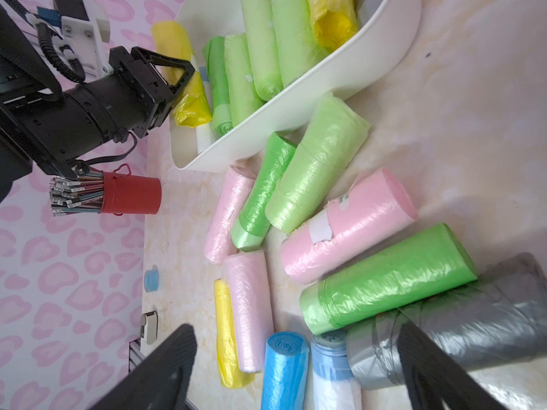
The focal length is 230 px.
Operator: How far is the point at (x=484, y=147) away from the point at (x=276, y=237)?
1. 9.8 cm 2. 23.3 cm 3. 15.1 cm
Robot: 2
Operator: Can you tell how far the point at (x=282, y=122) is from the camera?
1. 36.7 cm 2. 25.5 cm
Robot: 2
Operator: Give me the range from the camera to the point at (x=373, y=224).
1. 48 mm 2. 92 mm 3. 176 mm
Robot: 3
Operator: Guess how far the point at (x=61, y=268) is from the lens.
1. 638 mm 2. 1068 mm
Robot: 1
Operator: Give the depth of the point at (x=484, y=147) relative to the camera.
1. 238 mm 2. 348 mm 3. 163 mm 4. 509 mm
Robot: 3
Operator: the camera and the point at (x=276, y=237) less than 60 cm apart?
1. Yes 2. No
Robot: 1
